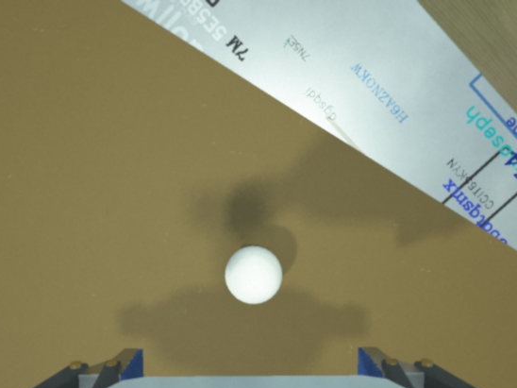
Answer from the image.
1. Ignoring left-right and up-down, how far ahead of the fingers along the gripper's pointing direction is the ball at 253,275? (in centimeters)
5.8 centimeters.
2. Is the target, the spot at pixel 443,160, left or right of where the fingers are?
Right.
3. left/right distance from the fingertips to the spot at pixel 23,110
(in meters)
Left by 0.165 meters.
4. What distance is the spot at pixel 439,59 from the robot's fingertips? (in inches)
9.5 inches.
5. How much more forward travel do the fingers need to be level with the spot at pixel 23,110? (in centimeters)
9.9 centimeters.
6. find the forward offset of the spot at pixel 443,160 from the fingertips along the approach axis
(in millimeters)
92 millimeters.
